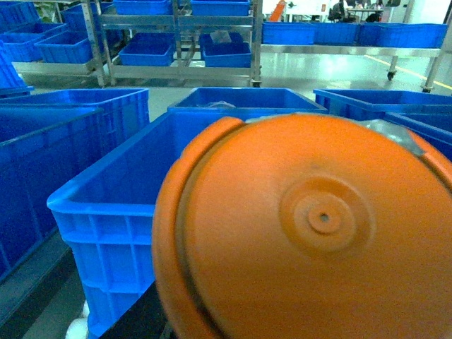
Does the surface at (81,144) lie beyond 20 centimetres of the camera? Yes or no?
Yes
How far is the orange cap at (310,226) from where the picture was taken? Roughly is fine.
About 7 centimetres
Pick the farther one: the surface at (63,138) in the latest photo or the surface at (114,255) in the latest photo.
The surface at (63,138) in the latest photo
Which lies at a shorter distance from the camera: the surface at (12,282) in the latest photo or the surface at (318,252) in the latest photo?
The surface at (318,252) in the latest photo
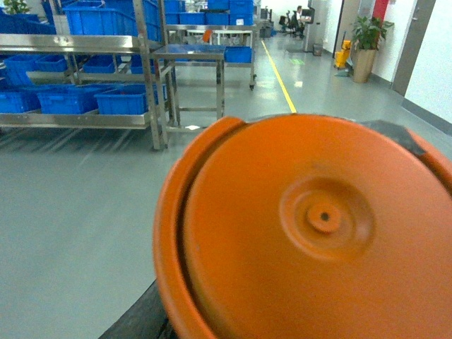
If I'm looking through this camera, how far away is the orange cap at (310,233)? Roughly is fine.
About 7 centimetres
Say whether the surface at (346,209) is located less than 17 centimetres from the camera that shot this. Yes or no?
Yes
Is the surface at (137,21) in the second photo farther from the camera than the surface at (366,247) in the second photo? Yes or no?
Yes
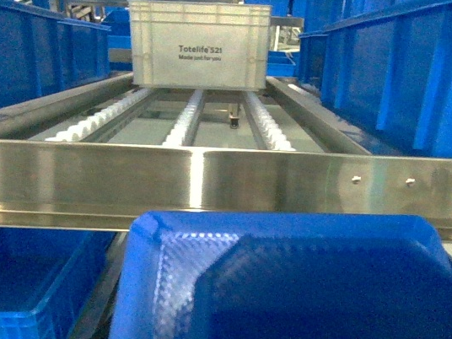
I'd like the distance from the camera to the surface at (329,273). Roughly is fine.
About 10 centimetres
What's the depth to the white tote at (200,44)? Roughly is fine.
About 94 centimetres
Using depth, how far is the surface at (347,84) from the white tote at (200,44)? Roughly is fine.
About 47 centimetres
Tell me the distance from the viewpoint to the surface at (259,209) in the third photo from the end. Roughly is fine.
About 7 centimetres
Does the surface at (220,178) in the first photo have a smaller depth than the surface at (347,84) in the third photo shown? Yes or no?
Yes
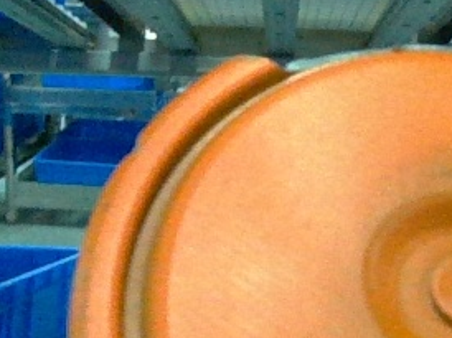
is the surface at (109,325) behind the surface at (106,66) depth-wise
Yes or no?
No
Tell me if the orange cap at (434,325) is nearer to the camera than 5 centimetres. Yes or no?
No
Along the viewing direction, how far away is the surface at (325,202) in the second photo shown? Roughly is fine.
About 7 centimetres
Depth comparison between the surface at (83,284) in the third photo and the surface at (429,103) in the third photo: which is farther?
The surface at (83,284) in the third photo
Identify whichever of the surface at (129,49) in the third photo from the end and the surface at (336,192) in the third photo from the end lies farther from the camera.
The surface at (129,49) in the third photo from the end
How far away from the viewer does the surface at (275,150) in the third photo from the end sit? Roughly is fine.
About 8 centimetres
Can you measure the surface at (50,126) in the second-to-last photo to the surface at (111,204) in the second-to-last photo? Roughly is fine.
About 31 centimetres
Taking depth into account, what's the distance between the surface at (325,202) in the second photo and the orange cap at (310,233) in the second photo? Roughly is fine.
About 1 centimetre
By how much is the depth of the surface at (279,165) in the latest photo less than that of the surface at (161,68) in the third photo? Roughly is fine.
83 centimetres
